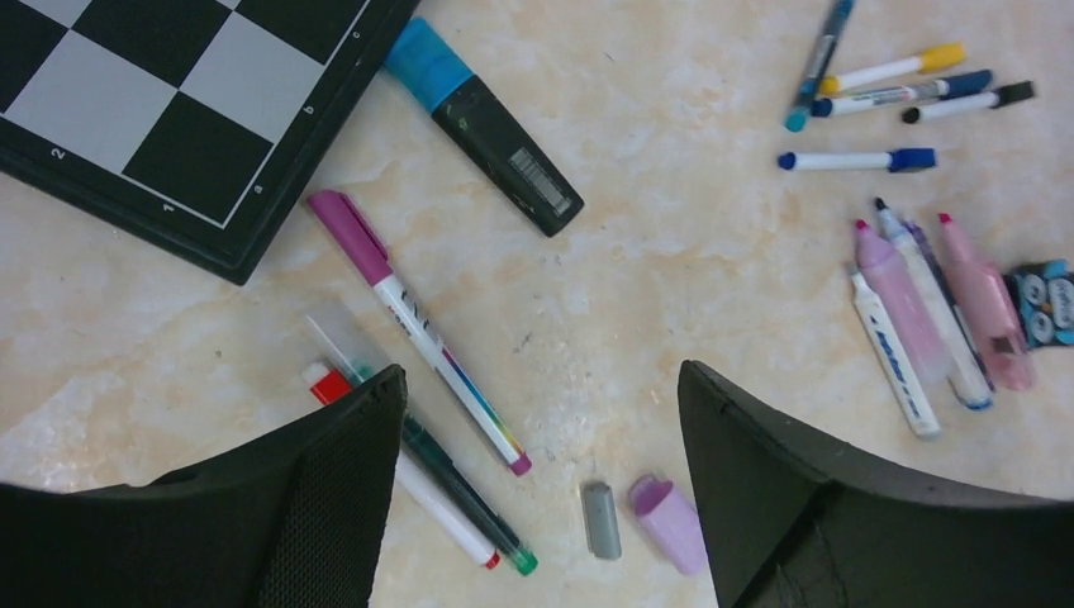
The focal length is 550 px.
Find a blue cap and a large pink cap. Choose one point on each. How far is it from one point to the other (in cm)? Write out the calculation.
Blue cap: at (423, 62), depth ≈ 22.2 cm
Large pink cap: at (333, 208), depth ≈ 21.3 cm
Difference across the image ≈ 6.9 cm
Depth difference = 22.2 − 21.3 = 0.9 cm
Distance = √(difference across the image² + depth difference²) = √(6.9² + 0.9²) = 7.0 cm
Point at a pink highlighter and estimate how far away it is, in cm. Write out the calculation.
Pixel: (972, 272)
Opposite edges: (945, 212), (1023, 389)
Size in pixels = √((1023 − 945)² + (389 − 212)²) = 193 px
Physical size ≈ 11.7 cm
Distance from the camera = focal length × physical size / size in pixels = 550 × 11.7 / 193 = 33.3 cm
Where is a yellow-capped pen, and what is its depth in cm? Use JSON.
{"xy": [945, 56], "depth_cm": 32.5}
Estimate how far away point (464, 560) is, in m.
0.230
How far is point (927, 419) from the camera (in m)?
0.303
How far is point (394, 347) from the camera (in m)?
0.227
